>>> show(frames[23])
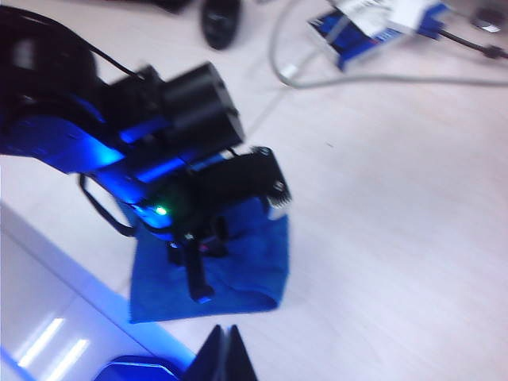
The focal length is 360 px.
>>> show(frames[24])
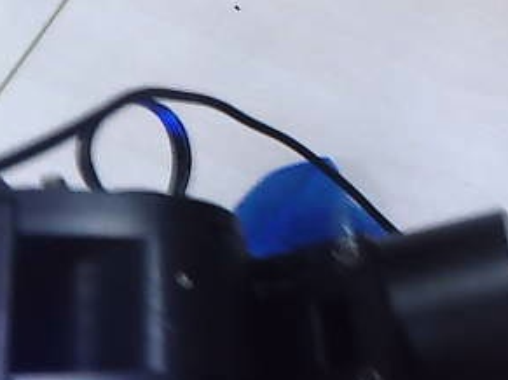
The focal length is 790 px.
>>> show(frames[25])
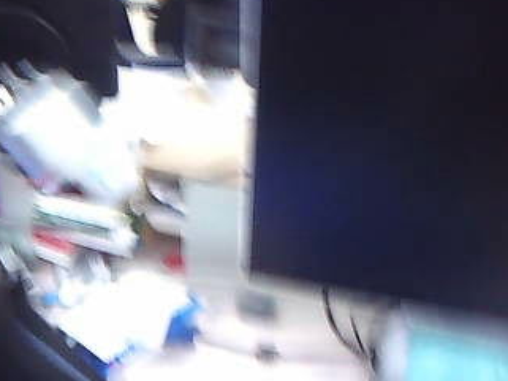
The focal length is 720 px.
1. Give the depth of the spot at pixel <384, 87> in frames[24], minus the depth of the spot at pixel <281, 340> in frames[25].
-0.341 m.
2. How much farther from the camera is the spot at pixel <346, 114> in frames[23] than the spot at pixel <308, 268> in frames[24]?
0.269 m.
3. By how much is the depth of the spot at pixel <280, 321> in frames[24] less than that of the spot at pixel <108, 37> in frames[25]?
0.646 m.
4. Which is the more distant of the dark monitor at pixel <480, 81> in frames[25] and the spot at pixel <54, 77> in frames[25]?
The spot at pixel <54, 77> in frames[25].
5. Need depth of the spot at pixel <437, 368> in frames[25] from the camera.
Around 0.649 m.
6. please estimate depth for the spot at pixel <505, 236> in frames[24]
Around 0.204 m.
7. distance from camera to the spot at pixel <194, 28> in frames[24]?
Around 0.485 m.
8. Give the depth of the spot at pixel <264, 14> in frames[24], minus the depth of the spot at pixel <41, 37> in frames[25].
-0.387 m.
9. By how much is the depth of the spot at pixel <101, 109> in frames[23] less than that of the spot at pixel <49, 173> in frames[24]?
0.253 m.
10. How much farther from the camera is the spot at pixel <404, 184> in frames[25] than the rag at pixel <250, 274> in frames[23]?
0.157 m.
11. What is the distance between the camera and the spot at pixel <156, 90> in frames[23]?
Around 0.221 m.
